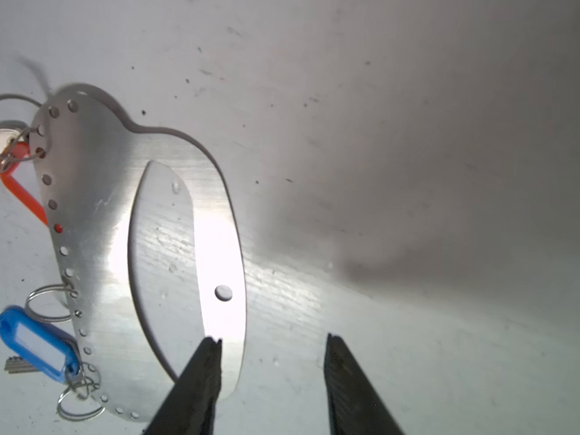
Suppose you drive the end effector forward by 1 inch. Would you still come up short of the red-orange tag @ (23, 192)?
(A) No (B) Yes
=> B
Is the blue tag @ (38, 345) beyond where the jaws end up after a 1.2 inches advance along their pointing direction?
(A) No (B) Yes
=> B
What lateral offset do the fingertips have to make up to be aligned with the blue tag @ (38, 345)?
(A) right: 5 inches (B) left: 5 inches
=> B
